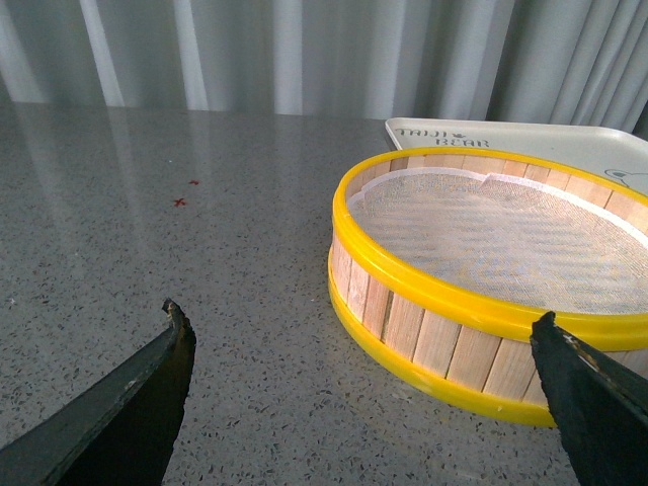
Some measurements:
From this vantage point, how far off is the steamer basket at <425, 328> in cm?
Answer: Approximately 19.7 centimeters
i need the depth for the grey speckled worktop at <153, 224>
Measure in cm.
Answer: Approximately 35.1 centimeters
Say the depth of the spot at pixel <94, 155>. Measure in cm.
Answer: Approximately 48.2 centimeters
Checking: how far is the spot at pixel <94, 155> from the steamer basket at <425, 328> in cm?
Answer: Approximately 45.8 centimeters
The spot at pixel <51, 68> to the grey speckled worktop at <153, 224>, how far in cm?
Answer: Approximately 50.8 centimeters
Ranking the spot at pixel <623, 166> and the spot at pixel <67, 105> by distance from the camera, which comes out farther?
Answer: The spot at pixel <67, 105>
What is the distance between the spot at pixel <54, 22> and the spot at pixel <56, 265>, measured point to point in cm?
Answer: Approximately 54.4 centimeters
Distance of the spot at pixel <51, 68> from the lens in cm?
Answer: Approximately 65.6 centimeters
